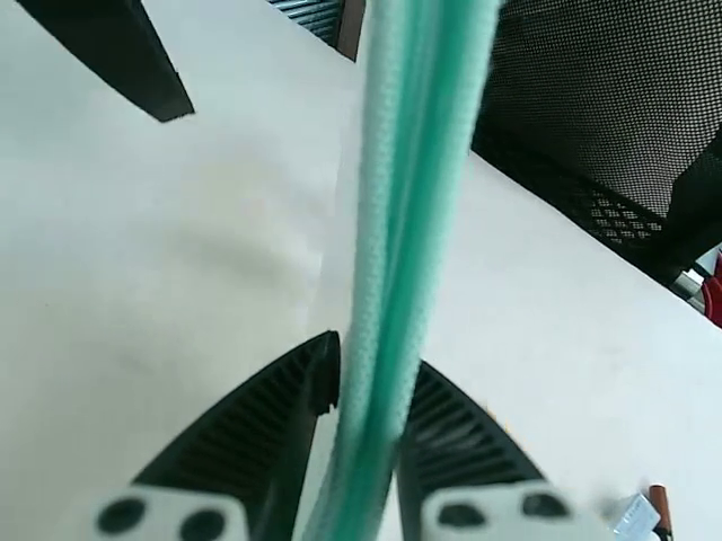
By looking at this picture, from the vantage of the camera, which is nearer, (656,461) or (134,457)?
(134,457)

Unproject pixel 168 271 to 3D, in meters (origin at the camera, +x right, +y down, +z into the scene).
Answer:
(-0.102, 0.000, 0.258)

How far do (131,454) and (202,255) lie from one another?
0.341ft

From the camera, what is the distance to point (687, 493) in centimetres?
30.7

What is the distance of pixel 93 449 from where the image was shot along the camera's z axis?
20.4 cm

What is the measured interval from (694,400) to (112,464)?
0.36 meters

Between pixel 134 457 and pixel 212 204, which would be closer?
pixel 134 457

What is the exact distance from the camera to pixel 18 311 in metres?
0.22

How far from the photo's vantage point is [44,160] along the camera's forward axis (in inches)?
10.53

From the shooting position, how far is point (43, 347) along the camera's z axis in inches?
8.57

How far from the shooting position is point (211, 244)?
27.6 cm

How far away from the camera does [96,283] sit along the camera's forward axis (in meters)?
0.24

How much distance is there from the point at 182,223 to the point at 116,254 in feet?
0.12

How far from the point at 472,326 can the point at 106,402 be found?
199mm

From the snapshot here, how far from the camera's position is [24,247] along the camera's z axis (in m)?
0.24

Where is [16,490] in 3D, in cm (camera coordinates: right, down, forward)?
(-13.2, 8.2, 18.8)

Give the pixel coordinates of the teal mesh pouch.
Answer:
(411, 169)

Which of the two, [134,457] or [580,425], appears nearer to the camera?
[134,457]
